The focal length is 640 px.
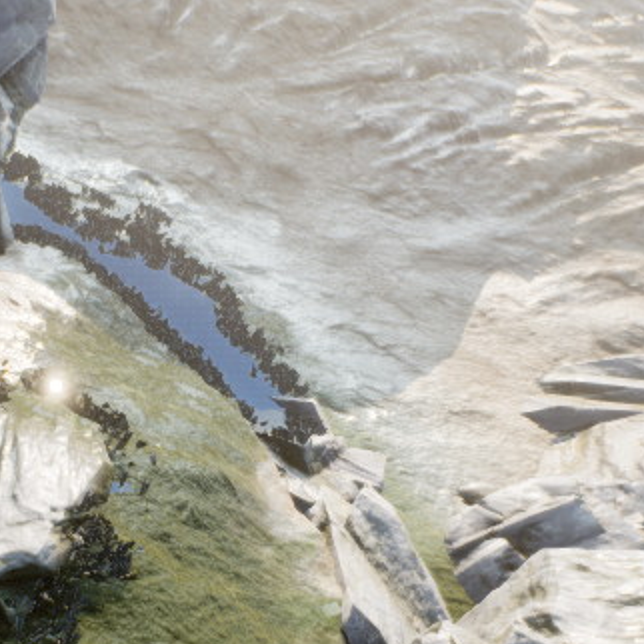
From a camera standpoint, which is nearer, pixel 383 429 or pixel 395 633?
pixel 395 633

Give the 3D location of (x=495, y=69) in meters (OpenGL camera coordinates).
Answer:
(9.48, 14.19, -42.92)

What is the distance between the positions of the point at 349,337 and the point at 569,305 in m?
11.0

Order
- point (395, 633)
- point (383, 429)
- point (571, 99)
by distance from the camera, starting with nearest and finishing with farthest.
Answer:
point (395, 633) → point (383, 429) → point (571, 99)

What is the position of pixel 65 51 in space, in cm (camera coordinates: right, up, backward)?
(-1179, 1203, -2973)

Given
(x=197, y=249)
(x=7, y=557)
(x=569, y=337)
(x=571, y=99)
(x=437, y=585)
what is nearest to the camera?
(x=7, y=557)

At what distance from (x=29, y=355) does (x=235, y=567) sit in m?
4.97

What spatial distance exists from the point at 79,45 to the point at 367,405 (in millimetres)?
23279

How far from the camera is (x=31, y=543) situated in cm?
627

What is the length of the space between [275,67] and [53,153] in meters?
16.6

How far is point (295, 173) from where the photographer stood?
30.9m

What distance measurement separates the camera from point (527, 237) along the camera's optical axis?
104 feet

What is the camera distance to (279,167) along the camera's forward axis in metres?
30.6

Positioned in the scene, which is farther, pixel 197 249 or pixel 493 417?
pixel 197 249

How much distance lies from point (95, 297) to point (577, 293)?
21.0 m

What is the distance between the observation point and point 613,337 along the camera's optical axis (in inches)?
1045

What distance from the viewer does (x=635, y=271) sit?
30800 millimetres

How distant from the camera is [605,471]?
1759cm

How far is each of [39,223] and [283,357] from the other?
842 centimetres

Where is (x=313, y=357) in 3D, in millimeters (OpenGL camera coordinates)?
(-380, -1160, -19561)

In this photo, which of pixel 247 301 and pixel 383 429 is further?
pixel 247 301

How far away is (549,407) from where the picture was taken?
69.4 feet

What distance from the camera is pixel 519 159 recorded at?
35.2 meters
